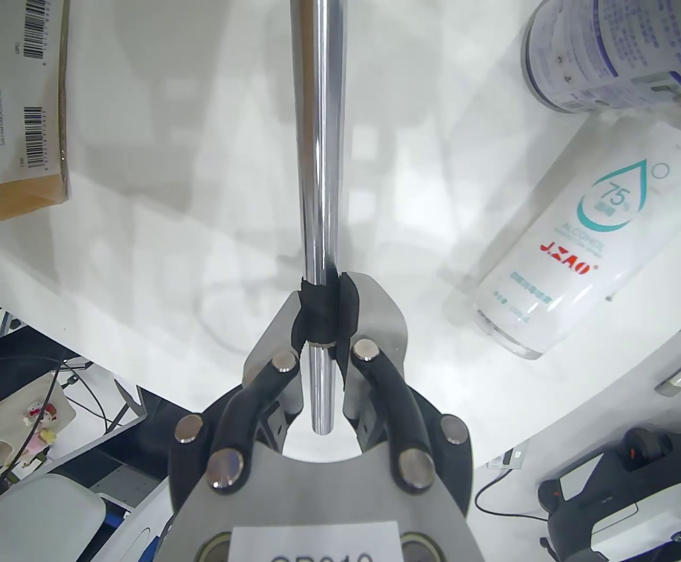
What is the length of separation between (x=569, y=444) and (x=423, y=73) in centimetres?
137.4

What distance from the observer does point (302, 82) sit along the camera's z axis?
72 millimetres

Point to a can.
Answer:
(590, 53)

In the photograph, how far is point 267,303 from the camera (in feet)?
0.564

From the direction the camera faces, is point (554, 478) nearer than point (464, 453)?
No

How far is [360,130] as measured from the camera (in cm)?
11.3

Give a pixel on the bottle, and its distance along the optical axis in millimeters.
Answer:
(574,250), 85 millimeters

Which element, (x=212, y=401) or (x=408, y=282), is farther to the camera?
(x=212, y=401)

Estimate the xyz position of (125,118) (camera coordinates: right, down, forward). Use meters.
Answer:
(-0.112, -0.089, 0.132)

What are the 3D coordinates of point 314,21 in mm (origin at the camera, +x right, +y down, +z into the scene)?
(-4, -69, 64)

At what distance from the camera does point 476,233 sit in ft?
0.402

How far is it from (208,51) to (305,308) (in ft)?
0.408

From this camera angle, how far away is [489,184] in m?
0.111

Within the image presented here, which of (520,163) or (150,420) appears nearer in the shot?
(520,163)

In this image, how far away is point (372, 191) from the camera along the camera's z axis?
12.4cm

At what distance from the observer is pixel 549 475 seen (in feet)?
3.230

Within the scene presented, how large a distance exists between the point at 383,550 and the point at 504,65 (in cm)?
15.5

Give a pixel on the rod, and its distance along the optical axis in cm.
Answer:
(315, 159), 8.2 cm

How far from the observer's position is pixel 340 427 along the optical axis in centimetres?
22.3

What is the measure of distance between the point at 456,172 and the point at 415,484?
0.378ft
